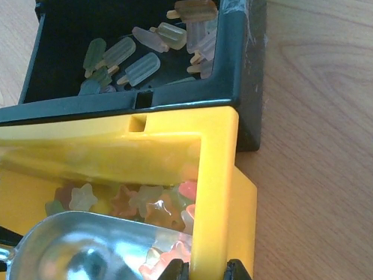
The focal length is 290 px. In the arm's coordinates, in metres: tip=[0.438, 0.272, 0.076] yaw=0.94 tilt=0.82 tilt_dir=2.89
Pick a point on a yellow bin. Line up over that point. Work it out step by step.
Yellow bin: pixel (214, 164)
Spot straight below the gripper: (206, 276)
Offset right in the picture ~ 0.008 m
Offset up in the picture ~ 0.033 m
Picture right, in the arm's axes = (cos(yaw), sin(yaw)) = (cos(0.94), sin(0.94)) = (0.590, 0.808)
Picture up, in the arm's axes = (-sin(yaw), cos(yaw)) = (-0.808, 0.590)
Move = offset right * picture right + offset up * picture up = 0.008 * (0.590, 0.808) + 0.033 * (-0.808, 0.590) = (-0.022, 0.026) m
New position = tip + move = (0.438, 0.272) + (-0.022, 0.026) = (0.416, 0.298) m
Distance to move = sqrt((-0.022)**2 + 0.026**2) = 0.034 m
Lined up before the move (within 0.02 m)? 0.034 >= 0.02, so no
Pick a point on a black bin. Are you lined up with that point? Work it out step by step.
Black bin: pixel (237, 74)
Spot straight below the gripper: (206, 276)
Offset right in the picture ~ 0.015 m
Offset up in the picture ~ 0.064 m
Picture right, in the arm's axes = (cos(yaw), sin(yaw)) = (cos(0.94), sin(0.94)) = (0.590, 0.808)
Picture up, in the arm's axes = (-sin(yaw), cos(yaw)) = (-0.808, 0.590)
Move = offset right * picture right + offset up * picture up = 0.015 * (0.590, 0.808) + 0.064 * (-0.808, 0.590) = (-0.043, 0.050) m
New position = tip + move = (0.438, 0.272) + (-0.043, 0.050) = (0.395, 0.322) m
Distance to move = sqrt((-0.043)**2 + 0.050**2) = 0.066 m
Lined up (within 0.02 m)? 0.066 >= 0.02, so no
